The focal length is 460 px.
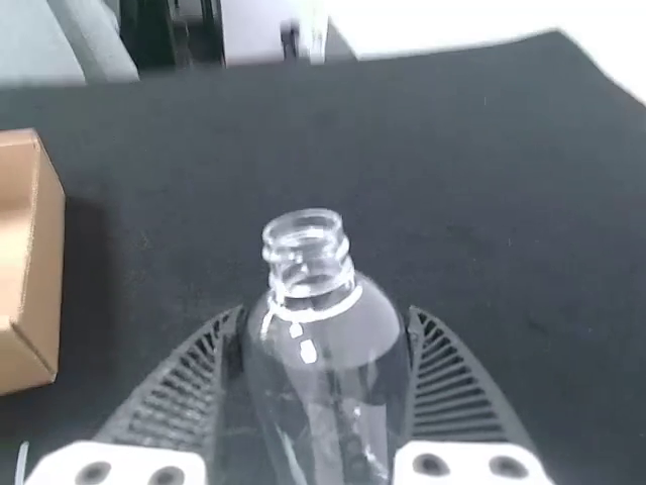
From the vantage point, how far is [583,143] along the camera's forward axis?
368 mm

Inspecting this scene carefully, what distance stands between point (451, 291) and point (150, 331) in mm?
177

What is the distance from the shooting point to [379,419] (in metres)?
0.108

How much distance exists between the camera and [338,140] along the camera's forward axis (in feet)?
1.206

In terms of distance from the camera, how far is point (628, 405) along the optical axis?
23.4 cm

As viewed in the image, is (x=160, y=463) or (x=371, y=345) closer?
(x=160, y=463)

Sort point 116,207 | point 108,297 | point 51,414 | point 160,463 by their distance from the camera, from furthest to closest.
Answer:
point 116,207 > point 108,297 > point 51,414 > point 160,463

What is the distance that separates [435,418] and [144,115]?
37.0 centimetres

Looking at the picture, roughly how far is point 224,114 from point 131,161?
8.7 cm

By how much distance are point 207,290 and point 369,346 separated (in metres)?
0.186

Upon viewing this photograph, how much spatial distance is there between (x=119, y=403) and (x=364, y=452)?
0.168 meters

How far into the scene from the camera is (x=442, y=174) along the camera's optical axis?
0.343 meters

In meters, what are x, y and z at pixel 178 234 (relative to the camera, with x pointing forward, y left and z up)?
(0.302, 0.092, 0.001)

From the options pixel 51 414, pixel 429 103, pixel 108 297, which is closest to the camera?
pixel 51 414

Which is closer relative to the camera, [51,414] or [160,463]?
[160,463]

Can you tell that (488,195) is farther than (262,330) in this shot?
Yes

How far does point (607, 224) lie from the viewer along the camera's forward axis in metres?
0.313

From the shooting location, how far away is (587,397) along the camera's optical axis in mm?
236

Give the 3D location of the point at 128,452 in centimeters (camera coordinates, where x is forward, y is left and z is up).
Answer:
(7.8, 3.2, -3.7)

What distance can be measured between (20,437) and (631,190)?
411 mm

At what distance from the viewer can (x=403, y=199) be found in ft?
1.069

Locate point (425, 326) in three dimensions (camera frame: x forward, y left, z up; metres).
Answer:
(0.113, -0.026, -0.022)

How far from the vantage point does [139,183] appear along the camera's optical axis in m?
0.333
